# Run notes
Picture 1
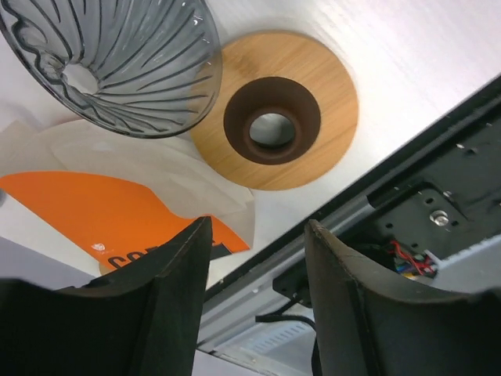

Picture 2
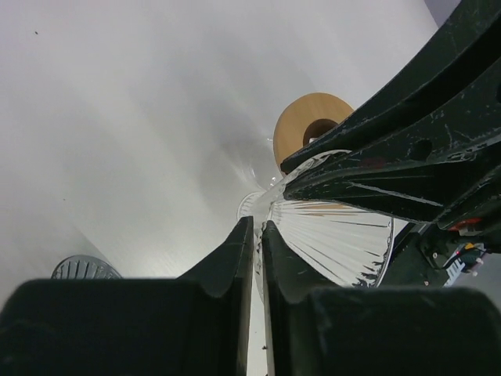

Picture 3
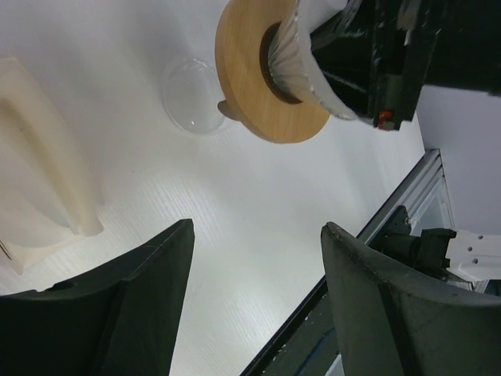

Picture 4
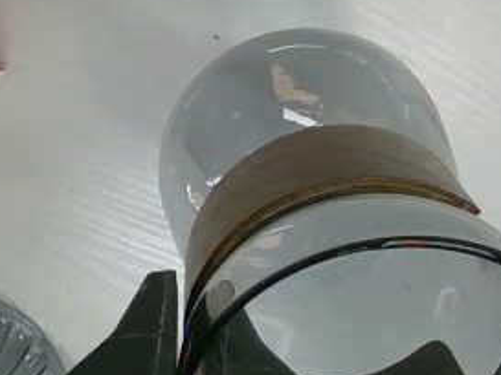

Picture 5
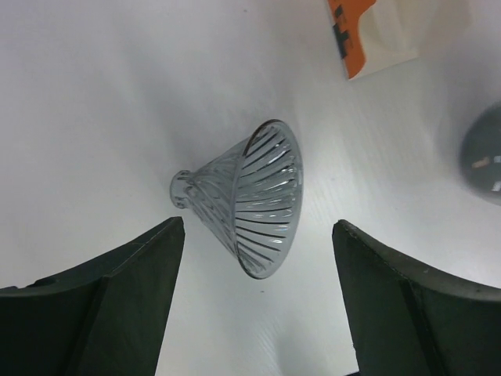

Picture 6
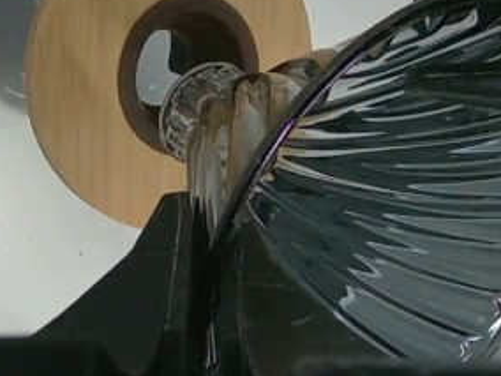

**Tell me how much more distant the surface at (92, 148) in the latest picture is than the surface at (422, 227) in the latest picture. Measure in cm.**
5.9 centimetres

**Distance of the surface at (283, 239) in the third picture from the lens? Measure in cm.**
44.3 centimetres

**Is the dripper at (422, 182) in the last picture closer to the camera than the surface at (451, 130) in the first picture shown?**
Yes

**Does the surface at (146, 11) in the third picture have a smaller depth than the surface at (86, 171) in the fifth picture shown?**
No

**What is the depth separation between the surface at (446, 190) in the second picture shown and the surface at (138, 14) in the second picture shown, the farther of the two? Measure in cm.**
27.5 centimetres

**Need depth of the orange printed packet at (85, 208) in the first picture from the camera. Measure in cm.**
21.2 centimetres

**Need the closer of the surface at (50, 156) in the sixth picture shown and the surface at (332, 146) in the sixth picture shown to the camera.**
The surface at (332, 146) in the sixth picture shown

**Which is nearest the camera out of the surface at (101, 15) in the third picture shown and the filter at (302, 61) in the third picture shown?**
The filter at (302, 61) in the third picture shown

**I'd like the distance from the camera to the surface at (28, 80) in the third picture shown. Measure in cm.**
25.4 centimetres

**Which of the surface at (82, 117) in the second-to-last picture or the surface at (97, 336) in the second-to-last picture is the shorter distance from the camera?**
The surface at (97, 336) in the second-to-last picture

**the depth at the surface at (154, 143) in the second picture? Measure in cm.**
40.6 centimetres

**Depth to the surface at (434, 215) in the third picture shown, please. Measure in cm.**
74.9 centimetres

